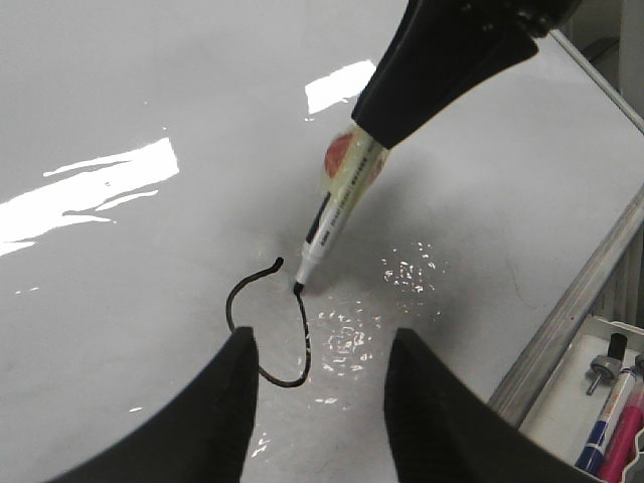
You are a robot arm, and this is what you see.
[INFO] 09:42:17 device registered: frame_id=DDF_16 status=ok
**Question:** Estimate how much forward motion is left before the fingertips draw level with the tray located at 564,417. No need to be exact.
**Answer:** 27cm

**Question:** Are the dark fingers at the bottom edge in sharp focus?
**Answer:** No, they look blurry and out of focus.

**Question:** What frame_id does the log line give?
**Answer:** The frame_id is DDF_16.

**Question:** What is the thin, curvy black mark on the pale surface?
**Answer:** A hand-drawn line

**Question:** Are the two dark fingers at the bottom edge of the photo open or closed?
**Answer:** They are open, with a gap between them.

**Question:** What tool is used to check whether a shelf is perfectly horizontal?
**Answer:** A spirit level

